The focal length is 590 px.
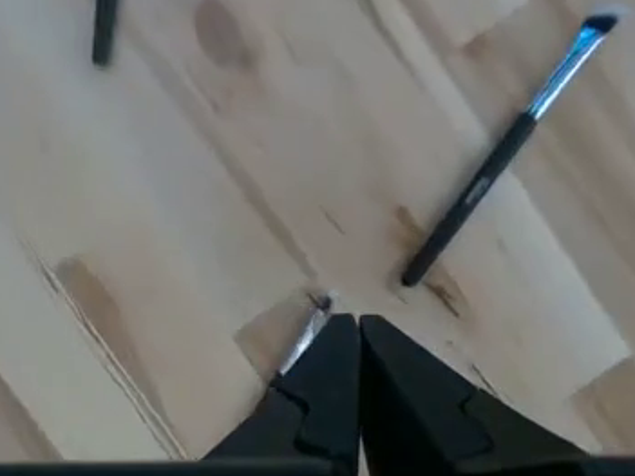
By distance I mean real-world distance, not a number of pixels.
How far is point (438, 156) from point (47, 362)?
0.586ft

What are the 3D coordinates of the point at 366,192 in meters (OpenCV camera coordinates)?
(0.019, -0.018, 0.235)

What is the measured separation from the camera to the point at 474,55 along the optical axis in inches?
9.17

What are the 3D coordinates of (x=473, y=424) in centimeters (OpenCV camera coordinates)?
(1.7, 2.1, 6.6)

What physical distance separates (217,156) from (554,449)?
0.625ft

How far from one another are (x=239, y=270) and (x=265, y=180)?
0.123ft

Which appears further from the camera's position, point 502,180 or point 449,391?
point 502,180

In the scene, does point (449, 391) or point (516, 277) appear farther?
point (516, 277)

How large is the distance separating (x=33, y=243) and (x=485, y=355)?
0.188m

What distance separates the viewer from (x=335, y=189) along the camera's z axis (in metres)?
0.235

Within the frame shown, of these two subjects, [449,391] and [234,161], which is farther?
[234,161]

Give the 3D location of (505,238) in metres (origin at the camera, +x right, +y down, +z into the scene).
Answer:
(0.076, 0.000, 0.238)

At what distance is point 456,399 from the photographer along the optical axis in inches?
2.85

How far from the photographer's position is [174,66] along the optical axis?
0.230m

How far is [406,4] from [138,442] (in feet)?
0.678

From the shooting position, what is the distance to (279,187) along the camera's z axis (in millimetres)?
234

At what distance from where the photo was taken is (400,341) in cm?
9.3

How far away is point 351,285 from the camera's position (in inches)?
9.35

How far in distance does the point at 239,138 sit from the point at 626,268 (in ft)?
0.543

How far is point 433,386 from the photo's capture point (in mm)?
76

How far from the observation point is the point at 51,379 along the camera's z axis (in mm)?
236
